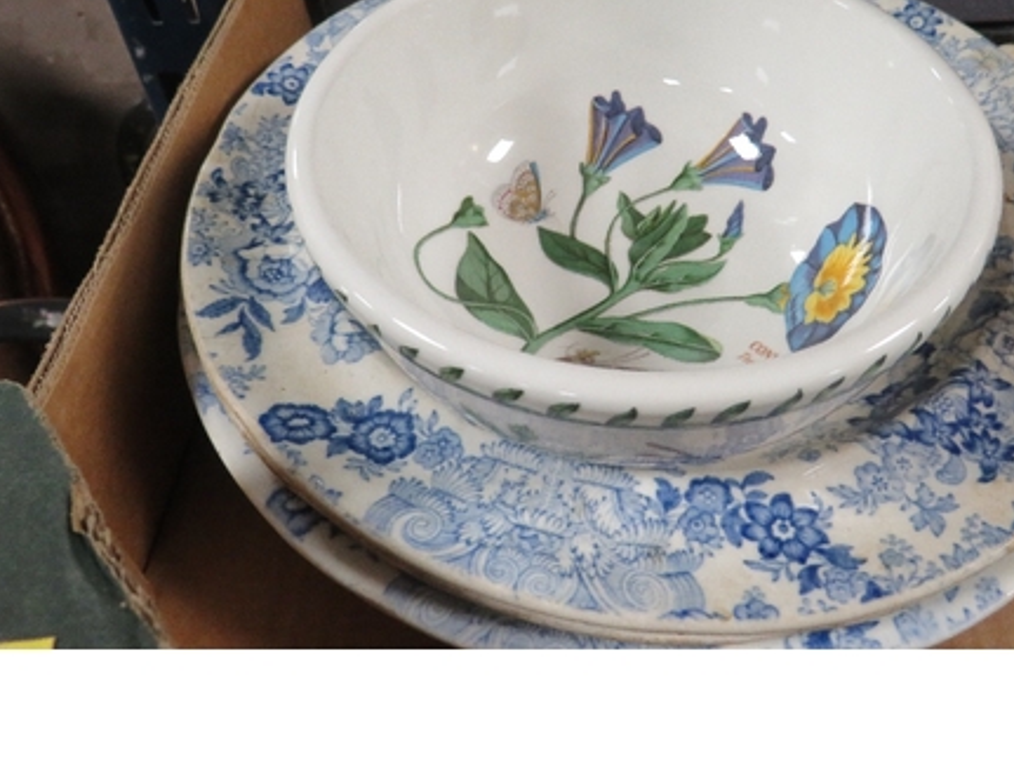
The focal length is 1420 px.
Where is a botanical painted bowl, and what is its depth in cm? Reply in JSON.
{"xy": [641, 194], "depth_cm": 48.2}
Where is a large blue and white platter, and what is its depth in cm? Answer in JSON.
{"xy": [732, 516], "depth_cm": 34.5}
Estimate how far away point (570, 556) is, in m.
0.336
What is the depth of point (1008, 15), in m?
0.544
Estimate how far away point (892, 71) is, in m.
0.429
